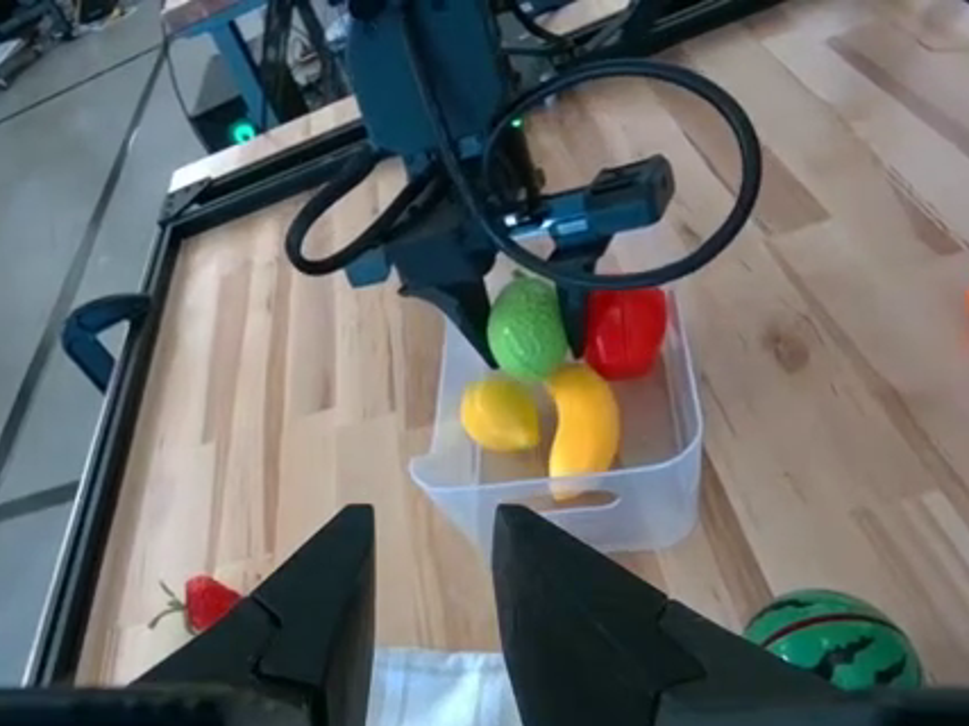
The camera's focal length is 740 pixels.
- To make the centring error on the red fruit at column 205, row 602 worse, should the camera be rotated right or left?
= right
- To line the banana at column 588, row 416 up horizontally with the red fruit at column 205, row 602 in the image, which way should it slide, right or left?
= left
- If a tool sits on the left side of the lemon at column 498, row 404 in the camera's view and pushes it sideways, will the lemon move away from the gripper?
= yes
